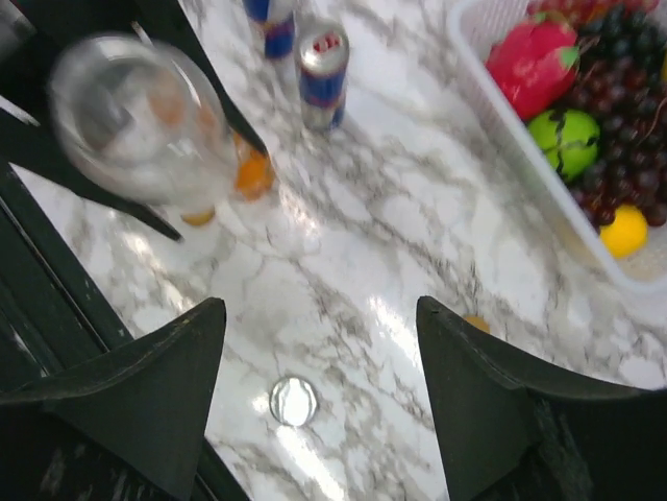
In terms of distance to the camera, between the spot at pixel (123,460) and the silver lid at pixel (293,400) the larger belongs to the silver lid at pixel (293,400).
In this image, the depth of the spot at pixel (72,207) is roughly 48.4 centimeters.
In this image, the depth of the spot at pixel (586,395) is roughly 6.0 centimeters.
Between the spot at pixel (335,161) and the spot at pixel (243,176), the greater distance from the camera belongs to the spot at pixel (335,161).
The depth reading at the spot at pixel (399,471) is 45.0 centimeters.
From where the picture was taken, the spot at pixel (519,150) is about 43.9 centimeters away.
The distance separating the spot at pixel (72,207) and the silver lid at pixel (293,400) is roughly 34.7 centimeters.
